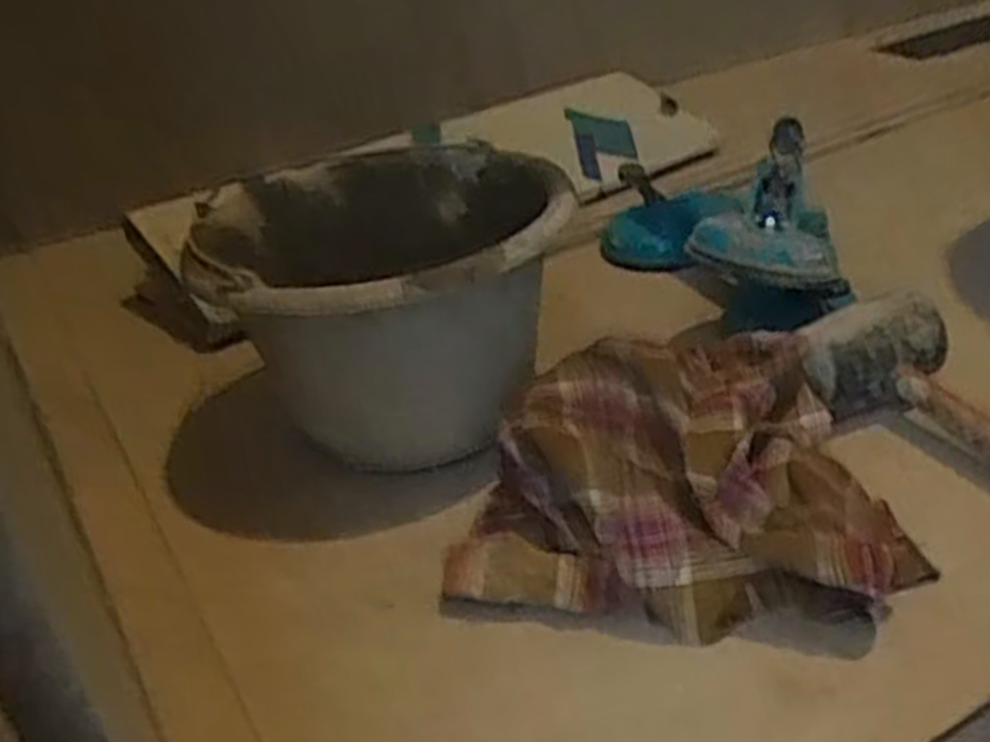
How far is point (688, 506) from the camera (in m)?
0.587
